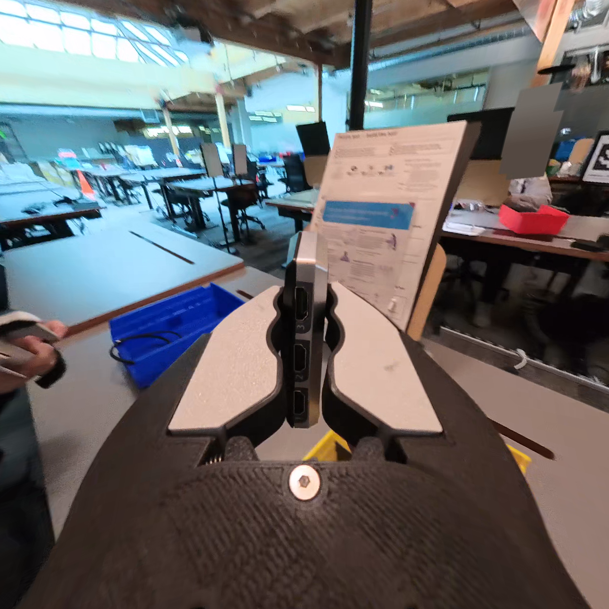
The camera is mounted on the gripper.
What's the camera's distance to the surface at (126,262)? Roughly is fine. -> 1.19 meters or so.
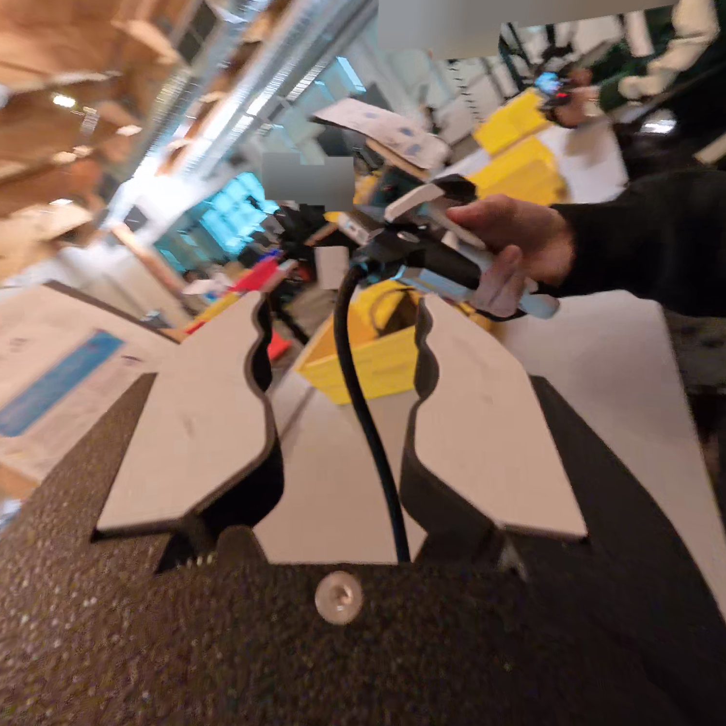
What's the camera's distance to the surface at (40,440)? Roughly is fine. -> 0.51 meters or so.
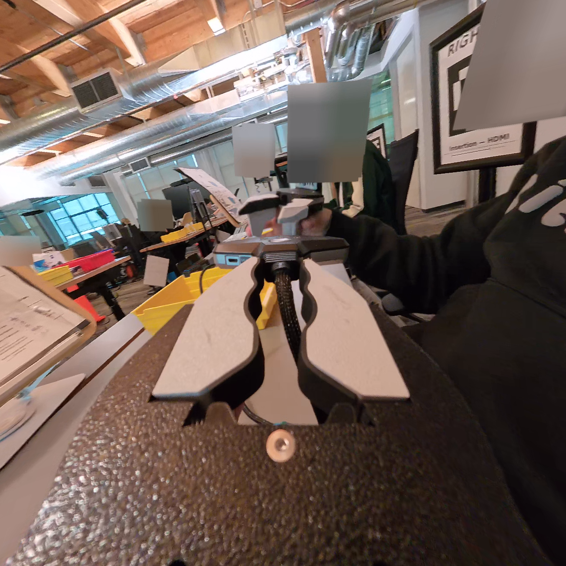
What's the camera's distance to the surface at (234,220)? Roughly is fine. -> 1.36 meters or so.
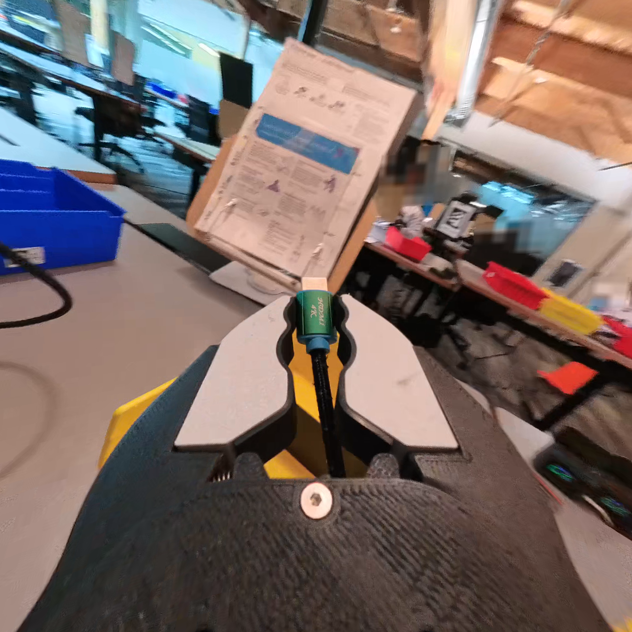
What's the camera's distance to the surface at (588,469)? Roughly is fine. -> 0.46 meters or so.
